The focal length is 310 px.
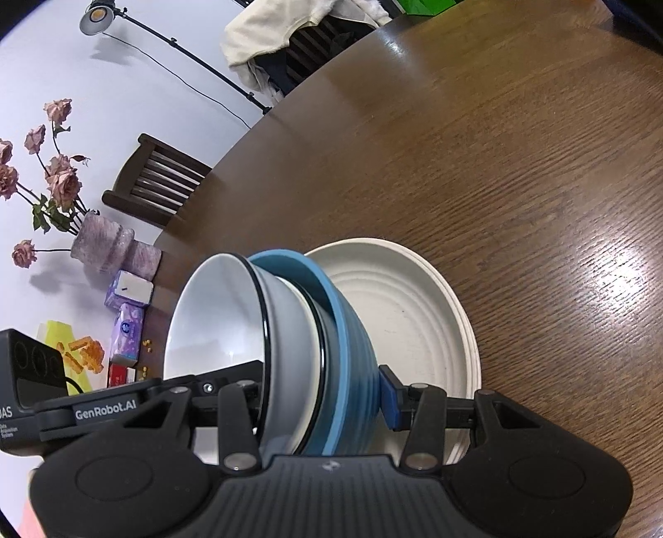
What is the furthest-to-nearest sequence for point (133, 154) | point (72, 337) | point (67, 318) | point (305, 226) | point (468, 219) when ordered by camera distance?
point (133, 154), point (67, 318), point (72, 337), point (305, 226), point (468, 219)

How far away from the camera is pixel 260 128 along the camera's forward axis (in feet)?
1.909

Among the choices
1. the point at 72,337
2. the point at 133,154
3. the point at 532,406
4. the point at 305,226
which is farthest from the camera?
the point at 133,154

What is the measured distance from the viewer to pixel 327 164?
13.74 inches

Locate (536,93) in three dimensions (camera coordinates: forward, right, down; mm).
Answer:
(189, 188, -190)

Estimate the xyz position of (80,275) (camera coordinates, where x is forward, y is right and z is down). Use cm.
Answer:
(62.9, -68.8, -6.4)

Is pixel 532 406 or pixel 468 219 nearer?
pixel 532 406

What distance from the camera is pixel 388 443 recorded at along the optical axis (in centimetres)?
15.5

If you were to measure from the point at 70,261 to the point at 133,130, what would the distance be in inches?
28.09

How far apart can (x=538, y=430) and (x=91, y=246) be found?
32.30 inches

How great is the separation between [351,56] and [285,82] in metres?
0.803

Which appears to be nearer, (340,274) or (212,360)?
(212,360)

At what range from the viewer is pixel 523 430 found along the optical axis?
2.39 inches

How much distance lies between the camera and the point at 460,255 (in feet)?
0.660

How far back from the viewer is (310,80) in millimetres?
526

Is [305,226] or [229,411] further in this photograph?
[305,226]

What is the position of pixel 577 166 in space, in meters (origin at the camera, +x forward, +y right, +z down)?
(0.155, 0.177, -0.096)

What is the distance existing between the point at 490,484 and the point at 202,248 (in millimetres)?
564

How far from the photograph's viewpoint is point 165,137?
1104 millimetres

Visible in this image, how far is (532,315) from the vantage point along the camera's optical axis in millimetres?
156

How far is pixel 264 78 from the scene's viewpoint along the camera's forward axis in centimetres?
104.2

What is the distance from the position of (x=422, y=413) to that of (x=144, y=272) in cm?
78.6

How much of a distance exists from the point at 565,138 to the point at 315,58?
1.275 metres
